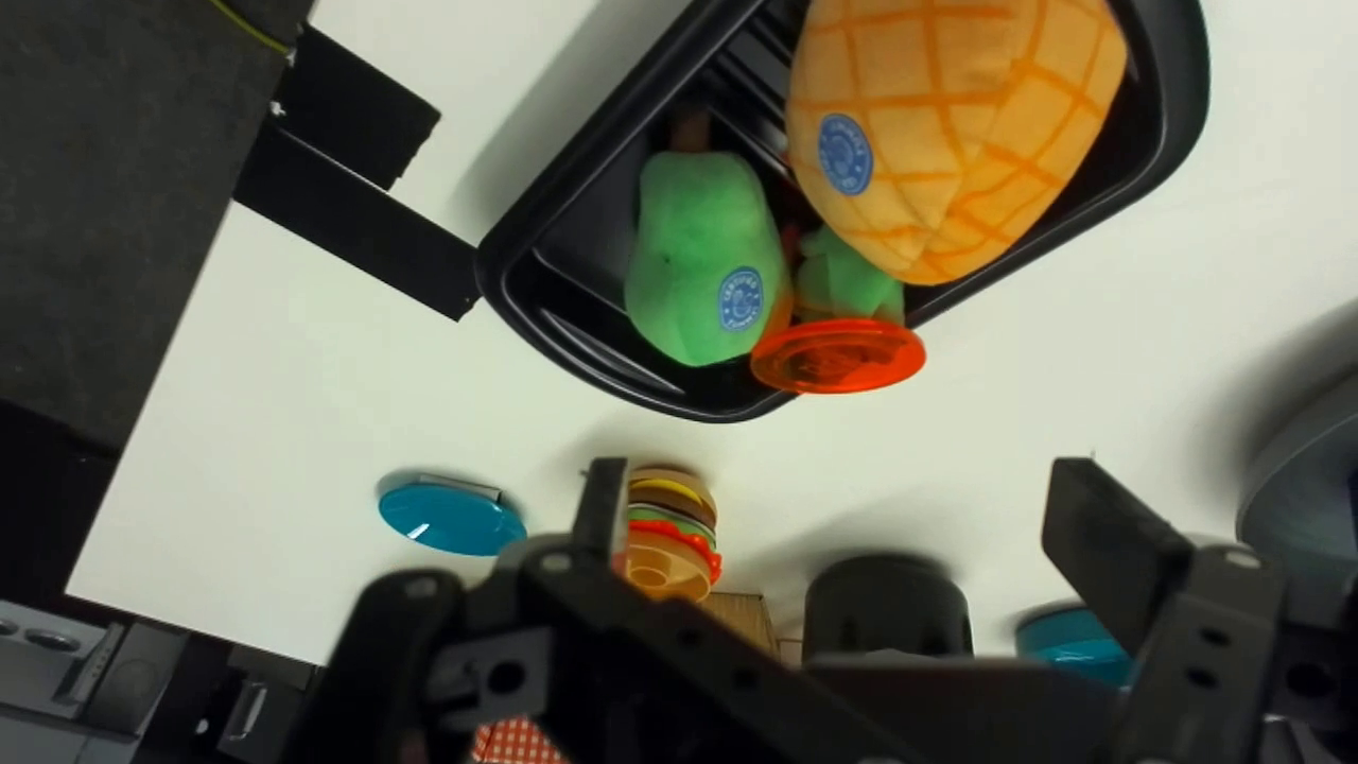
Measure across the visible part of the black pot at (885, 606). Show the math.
Real size ≈ 11.0 cm
Edges: (804, 608), (966, 601)
Size in the image = sqrt((966 - 804)^2 + (608 - 601)^2) = 162 px
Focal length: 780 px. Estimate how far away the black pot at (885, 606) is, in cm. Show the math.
Distance = focal length * real size / size in the image = 780 * 11.0 / 162 = 53.0 cm
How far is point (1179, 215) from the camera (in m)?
0.302
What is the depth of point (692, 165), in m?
0.267
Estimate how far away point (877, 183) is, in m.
0.206
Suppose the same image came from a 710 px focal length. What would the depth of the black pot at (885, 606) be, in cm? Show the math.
Distance = focal length * real size / size in the image = 710 * 11.0 / 162 = 48.2 cm
